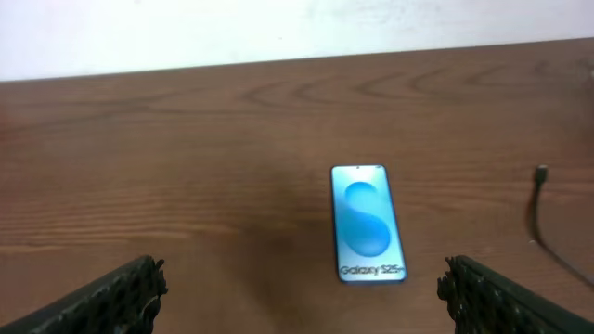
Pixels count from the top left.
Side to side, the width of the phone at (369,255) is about 7.4 cm.
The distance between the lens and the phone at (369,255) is 33.9 cm.
